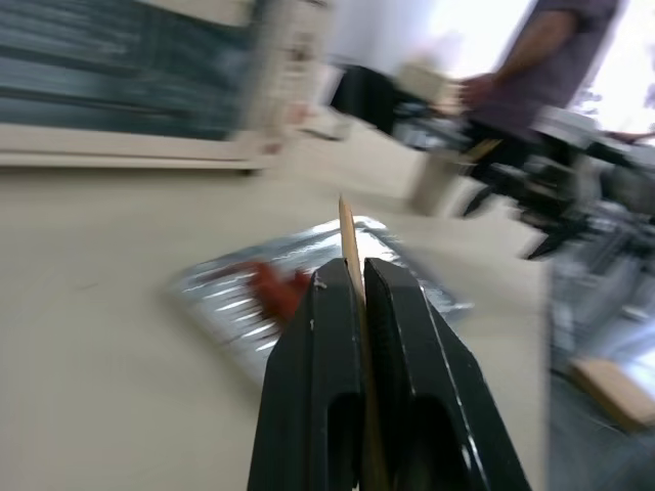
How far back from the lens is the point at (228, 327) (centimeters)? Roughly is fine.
It's about 24 cm away.
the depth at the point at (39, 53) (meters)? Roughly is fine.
That's 0.26 m.
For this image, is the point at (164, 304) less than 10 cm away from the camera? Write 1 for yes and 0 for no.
0
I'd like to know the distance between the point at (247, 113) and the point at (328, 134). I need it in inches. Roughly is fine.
Looks like 13 in.
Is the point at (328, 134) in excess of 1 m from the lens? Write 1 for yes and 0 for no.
0
